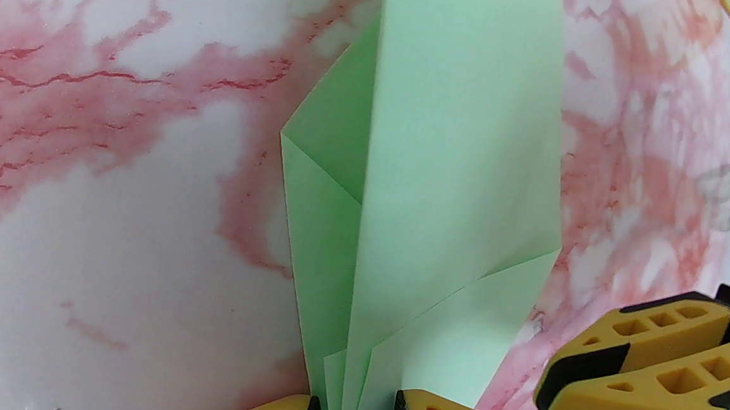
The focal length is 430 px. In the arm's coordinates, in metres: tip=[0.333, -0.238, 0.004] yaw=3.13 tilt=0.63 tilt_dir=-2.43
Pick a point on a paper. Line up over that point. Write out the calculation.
Paper: at (460, 122)
Spot straight below the gripper: (330, 393)
Error right in the picture ≈ 0.035 m
Error up in the picture ≈ 0.063 m
Picture right, in the arm's axes = (cos(yaw), sin(yaw)) = (cos(3.13), sin(3.13)) = (-1.000, 0.012)
Picture up, in the arm's axes = (-sin(yaw), cos(yaw)) = (-0.012, -1.000)
Move = error right · picture right + error up · picture up = 0.035 · (-1.000, 0.012) + 0.063 · (-0.012, -1.000) = (-0.036, -0.063) m
Goal = tip + move = (0.333, -0.238) + (-0.036, -0.063) = (0.297, -0.301) m
Distance to move = √((-0.036)² + (-0.063)²) = 0.073 m
Lined up to begin with (within 0.02 m)? 0.073 ≥ 0.02, so no
